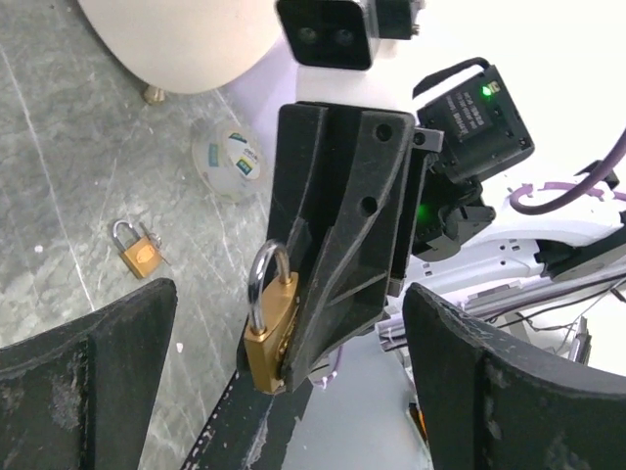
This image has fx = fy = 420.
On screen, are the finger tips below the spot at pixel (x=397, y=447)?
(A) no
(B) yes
(A)
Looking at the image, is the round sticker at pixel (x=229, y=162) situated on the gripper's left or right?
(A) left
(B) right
(A)
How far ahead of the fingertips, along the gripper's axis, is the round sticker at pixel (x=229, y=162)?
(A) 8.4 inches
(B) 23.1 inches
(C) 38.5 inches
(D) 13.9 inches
(D)
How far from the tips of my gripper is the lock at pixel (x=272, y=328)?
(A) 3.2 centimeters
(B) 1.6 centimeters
(B)
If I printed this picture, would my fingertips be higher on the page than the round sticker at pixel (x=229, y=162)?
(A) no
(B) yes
(A)
